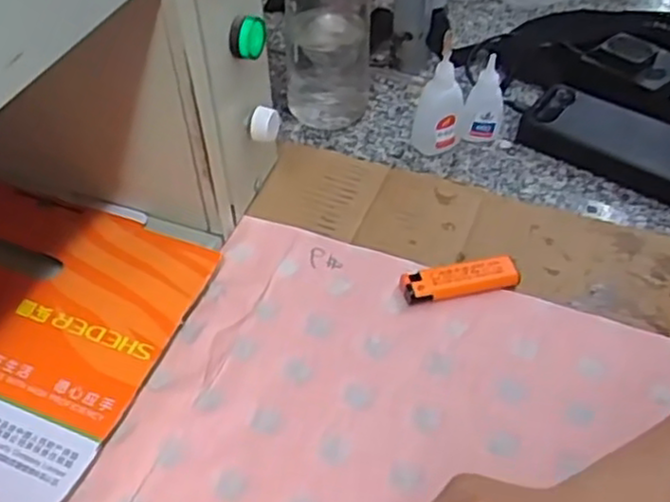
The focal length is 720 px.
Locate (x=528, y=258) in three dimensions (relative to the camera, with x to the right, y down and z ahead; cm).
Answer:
(14.0, 0.5, 52.9)

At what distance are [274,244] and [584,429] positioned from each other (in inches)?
9.84

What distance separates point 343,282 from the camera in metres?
0.519

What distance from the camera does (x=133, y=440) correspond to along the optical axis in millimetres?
430

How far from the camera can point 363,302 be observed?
20.02 inches

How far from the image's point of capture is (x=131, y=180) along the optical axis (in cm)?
52.5

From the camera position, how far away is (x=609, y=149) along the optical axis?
583 millimetres

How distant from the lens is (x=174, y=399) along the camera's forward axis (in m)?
0.451

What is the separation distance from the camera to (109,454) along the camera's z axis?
42.4 cm

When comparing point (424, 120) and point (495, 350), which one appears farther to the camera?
point (424, 120)

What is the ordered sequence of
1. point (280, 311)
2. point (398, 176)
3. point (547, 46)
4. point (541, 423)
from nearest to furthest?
1. point (541, 423)
2. point (280, 311)
3. point (398, 176)
4. point (547, 46)

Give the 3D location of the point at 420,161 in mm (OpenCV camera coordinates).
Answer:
(73, -77, 622)

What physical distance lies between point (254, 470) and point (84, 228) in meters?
0.230

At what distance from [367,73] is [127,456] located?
44.7 centimetres

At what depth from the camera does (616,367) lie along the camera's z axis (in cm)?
46.6

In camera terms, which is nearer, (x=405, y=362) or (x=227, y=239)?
(x=405, y=362)

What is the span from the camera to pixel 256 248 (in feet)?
1.783

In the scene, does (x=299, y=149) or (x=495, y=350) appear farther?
(x=299, y=149)

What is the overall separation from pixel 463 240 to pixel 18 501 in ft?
1.138

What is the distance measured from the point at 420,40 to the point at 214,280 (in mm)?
335

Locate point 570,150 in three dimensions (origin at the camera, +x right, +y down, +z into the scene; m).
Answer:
(0.194, -0.083, 0.601)

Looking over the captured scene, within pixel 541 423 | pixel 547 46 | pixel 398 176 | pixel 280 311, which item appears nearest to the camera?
pixel 541 423

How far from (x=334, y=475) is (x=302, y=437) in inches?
1.20
